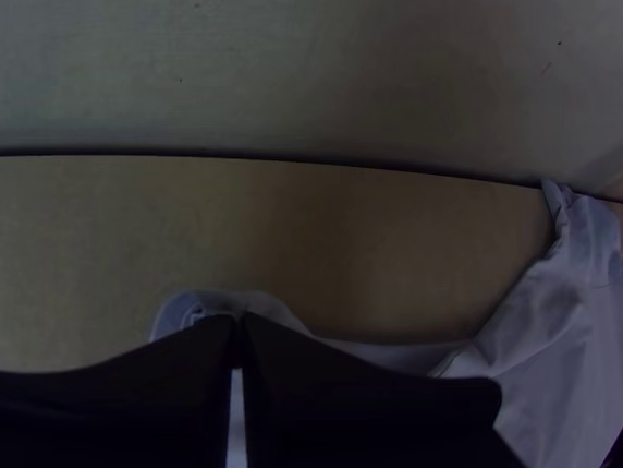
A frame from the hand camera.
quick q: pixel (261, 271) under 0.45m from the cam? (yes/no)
yes
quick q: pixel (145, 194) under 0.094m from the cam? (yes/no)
no
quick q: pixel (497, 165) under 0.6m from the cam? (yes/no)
yes
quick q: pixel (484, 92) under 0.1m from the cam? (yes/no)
no
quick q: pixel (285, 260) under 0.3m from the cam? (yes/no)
yes
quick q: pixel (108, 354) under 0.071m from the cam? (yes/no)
no
